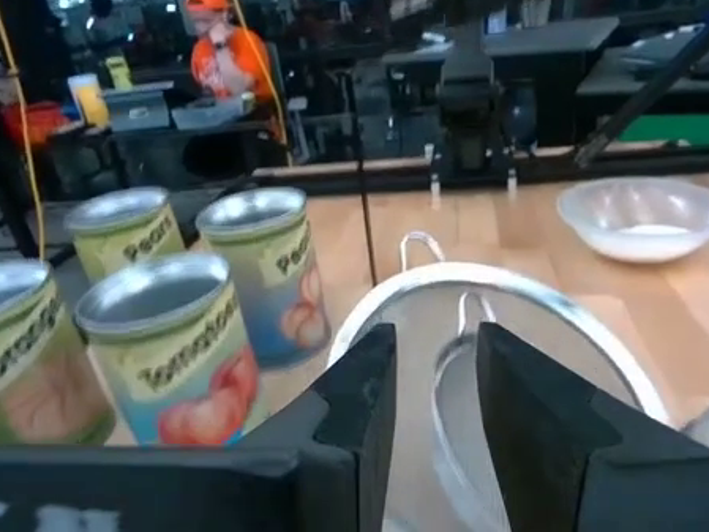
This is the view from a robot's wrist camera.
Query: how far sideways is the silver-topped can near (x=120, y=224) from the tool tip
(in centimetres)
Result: For the silver-topped can near (x=120, y=224): 18.3 centimetres left.
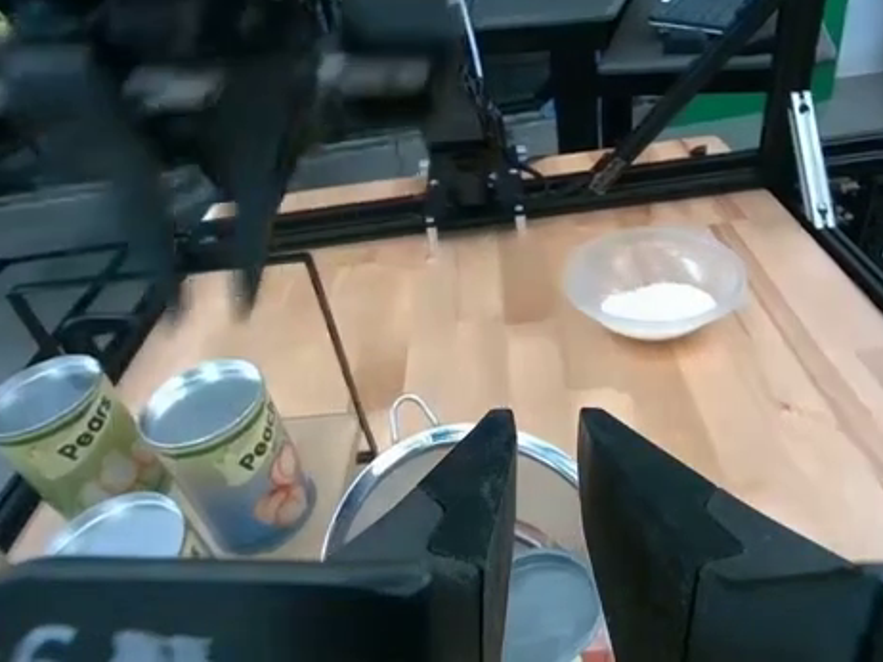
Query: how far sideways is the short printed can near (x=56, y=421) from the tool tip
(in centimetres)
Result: For the short printed can near (x=56, y=421): 25.2 centimetres left.
